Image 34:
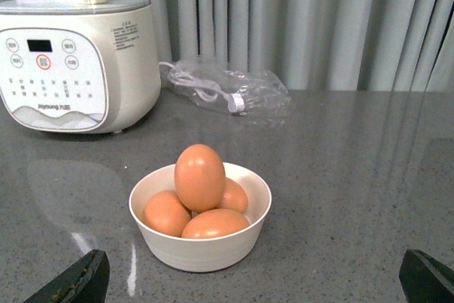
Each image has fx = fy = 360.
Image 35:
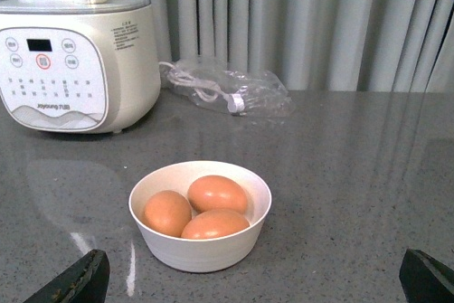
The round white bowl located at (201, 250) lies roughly sixteen centimetres from the fingertips.
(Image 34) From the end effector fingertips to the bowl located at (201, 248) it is seventeen centimetres.
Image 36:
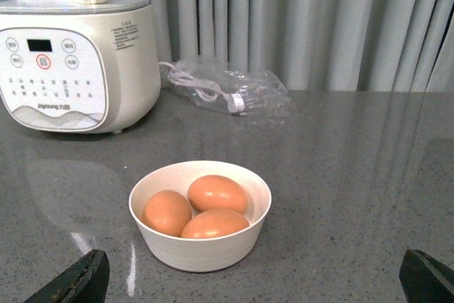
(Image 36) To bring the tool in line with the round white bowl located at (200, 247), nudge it left.
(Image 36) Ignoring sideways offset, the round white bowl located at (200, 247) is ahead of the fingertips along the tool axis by thirteen centimetres.
